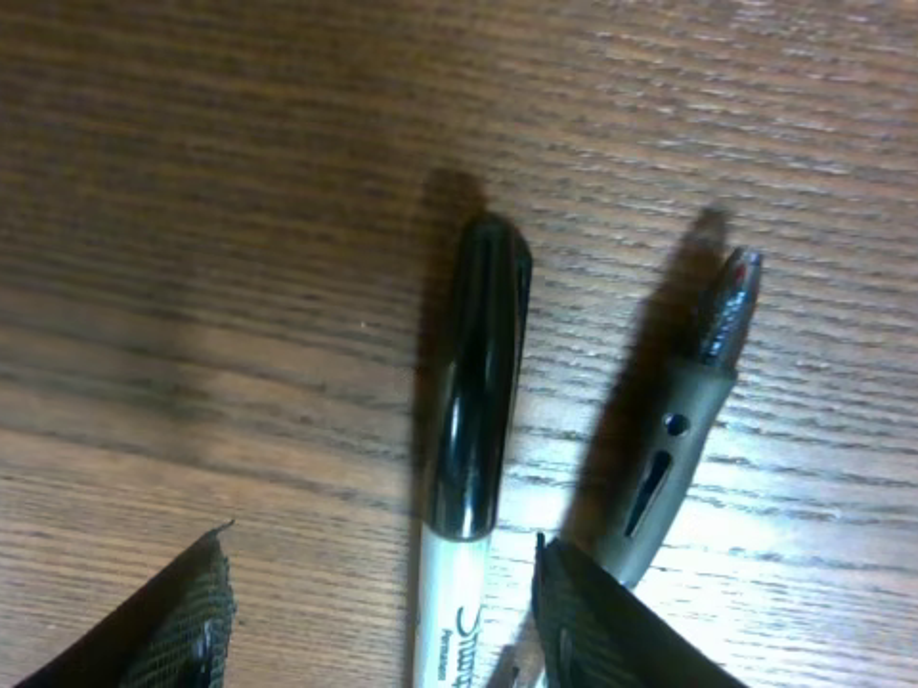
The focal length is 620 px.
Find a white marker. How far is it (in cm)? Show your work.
Position in the image: (482, 327)
Endpoints: (428, 448), (502, 458)
Apparent span = √((502 − 428)² + (458 − 448)²) = 75 px
Real span ≈ 1.2 cm
Depth = focal length × real span / apparent span = 620 × 1.2 / 75 = 9.9 cm
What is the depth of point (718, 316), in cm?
9.2
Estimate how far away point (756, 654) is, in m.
0.124
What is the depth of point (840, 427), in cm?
10.6
